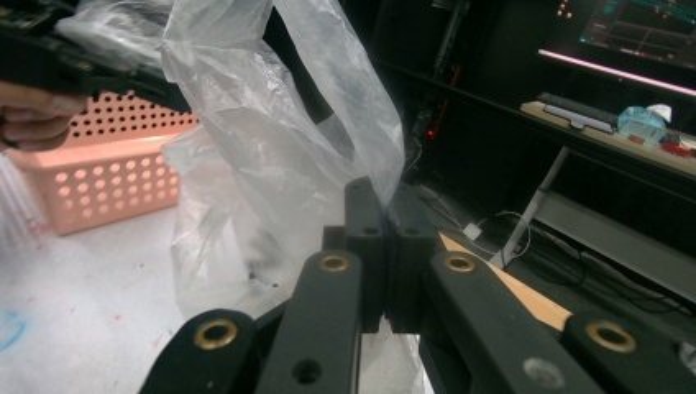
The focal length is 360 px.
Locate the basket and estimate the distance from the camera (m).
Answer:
(105,183), 0.360 m

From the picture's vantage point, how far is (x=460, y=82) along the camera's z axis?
196.9cm

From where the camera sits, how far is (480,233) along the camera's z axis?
5.745 ft

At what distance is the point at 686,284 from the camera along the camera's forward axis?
130.8cm

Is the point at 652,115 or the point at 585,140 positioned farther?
the point at 652,115

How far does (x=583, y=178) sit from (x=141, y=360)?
5.347 feet

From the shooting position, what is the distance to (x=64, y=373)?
9.94 inches

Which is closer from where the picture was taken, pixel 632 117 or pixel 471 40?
pixel 632 117

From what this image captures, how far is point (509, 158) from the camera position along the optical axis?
1.66m

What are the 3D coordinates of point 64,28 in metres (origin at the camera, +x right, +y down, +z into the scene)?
(-0.188, -0.112, 0.236)

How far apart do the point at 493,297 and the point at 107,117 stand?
600mm

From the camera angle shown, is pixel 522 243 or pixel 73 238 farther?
pixel 522 243

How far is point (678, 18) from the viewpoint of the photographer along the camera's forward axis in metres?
1.12

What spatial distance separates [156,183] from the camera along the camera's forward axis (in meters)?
0.40

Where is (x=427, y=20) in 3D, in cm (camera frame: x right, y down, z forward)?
(40.3, -88.6, 178.6)

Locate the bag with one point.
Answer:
(271, 164)

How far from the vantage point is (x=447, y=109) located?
6.578 feet

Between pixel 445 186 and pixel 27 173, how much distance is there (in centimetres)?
196.8

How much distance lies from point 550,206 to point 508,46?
31.49 inches
